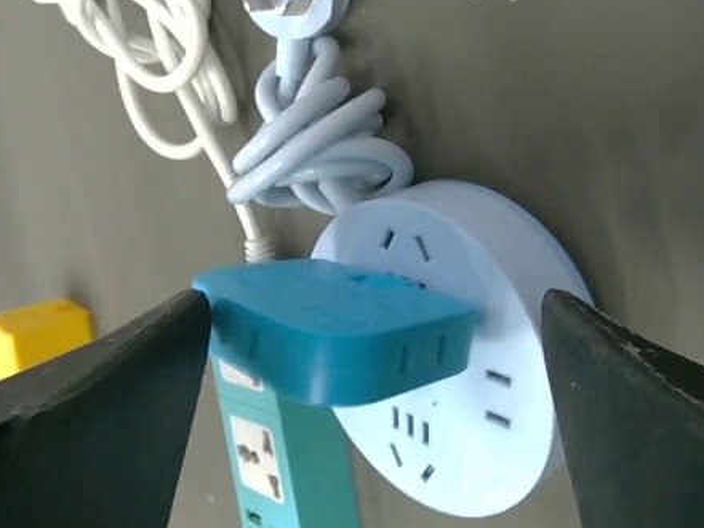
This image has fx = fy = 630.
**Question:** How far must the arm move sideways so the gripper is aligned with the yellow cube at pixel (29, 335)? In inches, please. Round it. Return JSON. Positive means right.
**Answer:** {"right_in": -10}

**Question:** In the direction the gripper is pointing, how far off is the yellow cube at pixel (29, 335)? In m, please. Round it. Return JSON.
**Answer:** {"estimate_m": 0.15}

